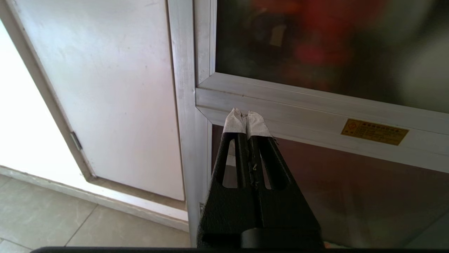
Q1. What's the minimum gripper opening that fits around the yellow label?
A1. Maybe 3.0 cm.

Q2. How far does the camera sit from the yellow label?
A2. It's roughly 35.7 cm from the lens.

